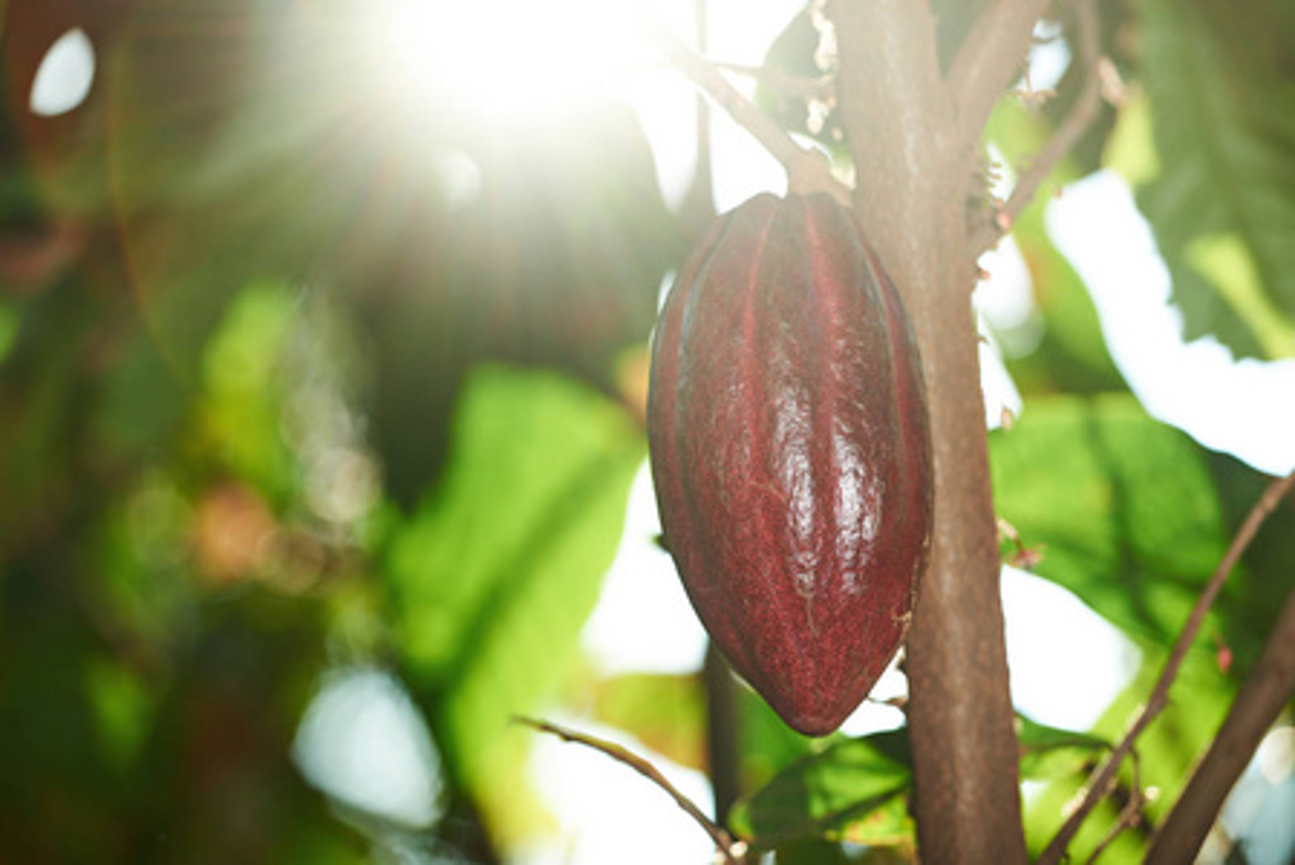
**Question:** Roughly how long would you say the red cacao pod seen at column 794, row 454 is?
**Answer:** 16.6 cm

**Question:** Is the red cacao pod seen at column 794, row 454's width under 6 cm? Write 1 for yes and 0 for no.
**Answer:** 0

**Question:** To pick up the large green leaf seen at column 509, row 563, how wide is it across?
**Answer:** 11.5 cm

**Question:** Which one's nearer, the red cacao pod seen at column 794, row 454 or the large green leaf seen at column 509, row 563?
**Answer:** The red cacao pod

